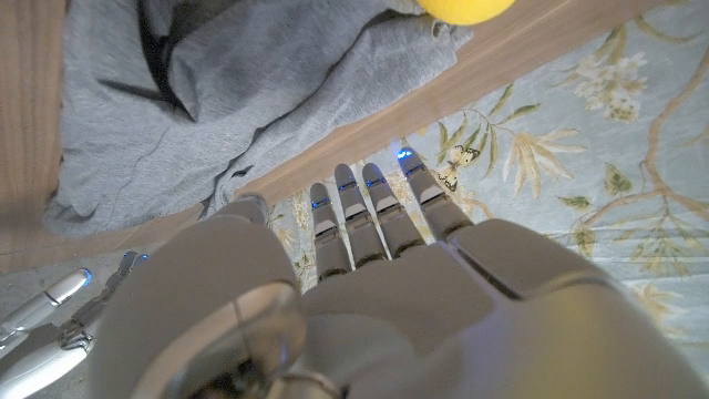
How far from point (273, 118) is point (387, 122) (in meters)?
0.231

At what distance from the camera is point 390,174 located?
0.560 metres

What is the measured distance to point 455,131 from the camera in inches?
18.69

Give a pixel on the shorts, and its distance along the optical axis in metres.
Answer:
(222, 90), 0.164 metres

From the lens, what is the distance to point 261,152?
0.274 m

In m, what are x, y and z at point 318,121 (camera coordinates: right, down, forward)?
(-0.029, -0.074, 0.235)

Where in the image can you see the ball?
(465, 9)

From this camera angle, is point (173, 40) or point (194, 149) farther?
point (194, 149)

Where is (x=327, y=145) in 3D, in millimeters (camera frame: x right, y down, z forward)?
(-37, -93, 418)

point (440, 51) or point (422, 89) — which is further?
point (422, 89)

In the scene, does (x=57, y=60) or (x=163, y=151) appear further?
(x=163, y=151)

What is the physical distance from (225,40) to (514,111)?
45.3cm

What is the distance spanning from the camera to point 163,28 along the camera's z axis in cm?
12.5

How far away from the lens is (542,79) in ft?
1.295

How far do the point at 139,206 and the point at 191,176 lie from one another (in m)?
0.077

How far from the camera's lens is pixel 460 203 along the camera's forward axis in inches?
18.96

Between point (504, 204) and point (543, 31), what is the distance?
24.5cm

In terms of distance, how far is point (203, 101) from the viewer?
0.164m

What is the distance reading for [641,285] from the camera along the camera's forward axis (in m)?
0.354
